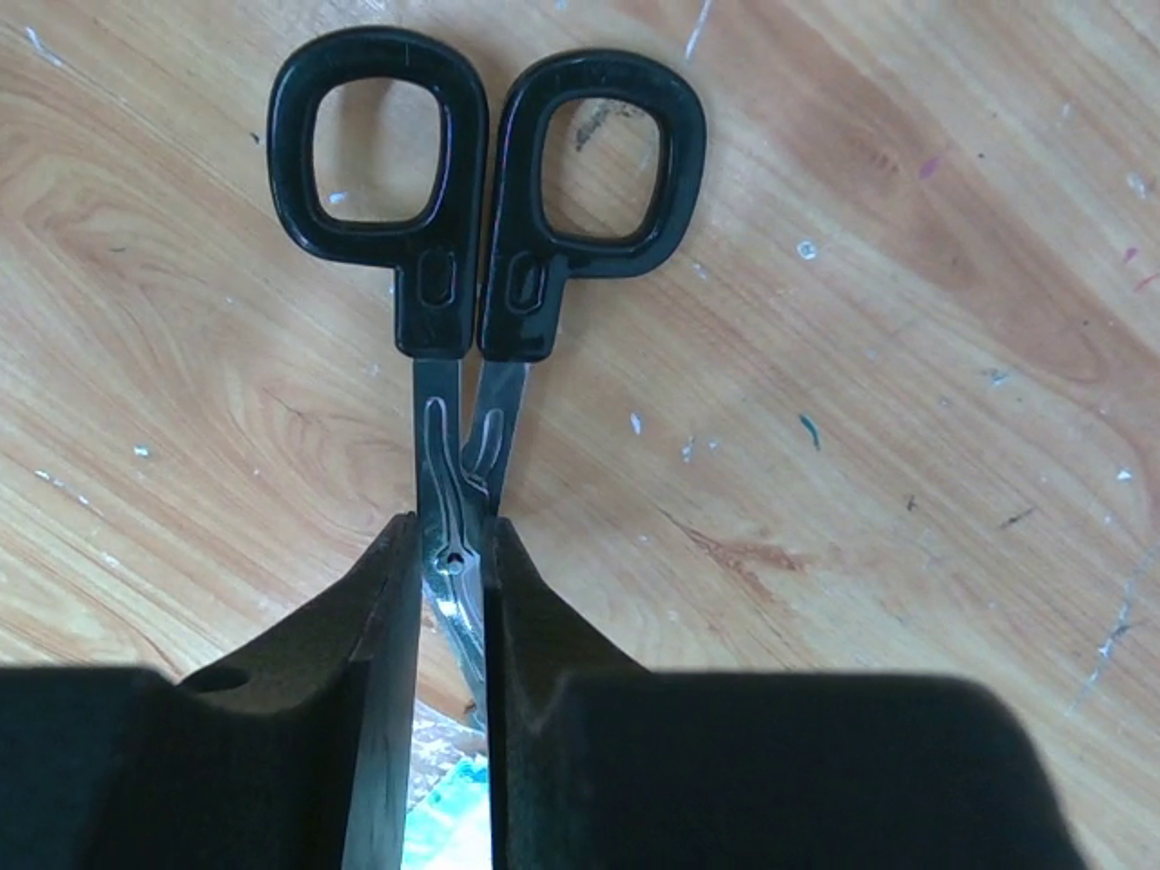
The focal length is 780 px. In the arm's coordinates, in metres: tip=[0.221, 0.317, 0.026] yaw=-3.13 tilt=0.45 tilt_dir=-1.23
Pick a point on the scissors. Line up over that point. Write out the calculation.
Scissors: pixel (430, 245)
Going straight down, the gripper lands at: (459, 513)
Error right in the image ≈ -0.001 m
Error up in the image ≈ 0.056 m
Image right, in the arm's axes = (cos(yaw), sin(yaw)) = (cos(-3.13), sin(-3.13)) = (-1.000, -0.012)
Image up, in the arm's axes = (-sin(yaw), cos(yaw)) = (0.012, -1.000)
Move = error right × image right + error up × image up = -0.001 × (-1.000, -0.012) + 0.056 × (0.012, -1.000) = (0.002, -0.056) m
Goal = tip + move = (0.221, 0.317) + (0.002, -0.056) = (0.223, 0.261) m
Length of the move = √(0.002² + (-0.056)²) = 0.056 m
Already lined up (within 0.02 m)? 0.056 ≥ 0.02, so no
